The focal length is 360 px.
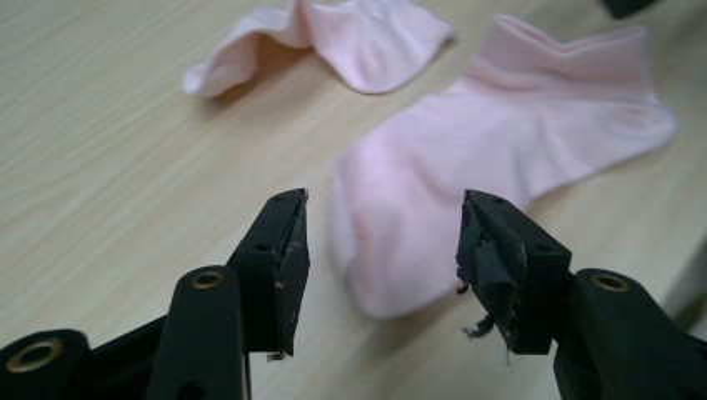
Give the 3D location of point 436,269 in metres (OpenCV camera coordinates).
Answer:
(0.033, 0.028, 0.146)

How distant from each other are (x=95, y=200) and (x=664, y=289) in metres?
0.262

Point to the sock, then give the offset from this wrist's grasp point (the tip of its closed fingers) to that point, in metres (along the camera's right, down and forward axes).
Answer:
[501,150], offset (0.059, -0.030, 0.054)

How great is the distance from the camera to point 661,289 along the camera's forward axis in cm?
13.1

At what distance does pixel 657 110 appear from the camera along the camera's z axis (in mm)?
168

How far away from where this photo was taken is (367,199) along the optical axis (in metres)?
0.161

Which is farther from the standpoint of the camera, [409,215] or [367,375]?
[409,215]

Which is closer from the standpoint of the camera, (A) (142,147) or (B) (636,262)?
(B) (636,262)

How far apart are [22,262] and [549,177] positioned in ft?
0.845

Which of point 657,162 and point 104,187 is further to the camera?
point 104,187

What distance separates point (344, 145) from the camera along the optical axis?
0.187 meters

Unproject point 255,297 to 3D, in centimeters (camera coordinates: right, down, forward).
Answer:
(-2.0, 1.9, 7.2)

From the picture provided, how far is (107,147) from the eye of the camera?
0.702 feet

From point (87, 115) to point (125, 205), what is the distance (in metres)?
0.089

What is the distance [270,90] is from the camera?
0.217m

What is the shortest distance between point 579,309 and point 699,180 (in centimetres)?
13.7

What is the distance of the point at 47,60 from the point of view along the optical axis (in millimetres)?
273

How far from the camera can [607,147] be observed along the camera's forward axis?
162 millimetres
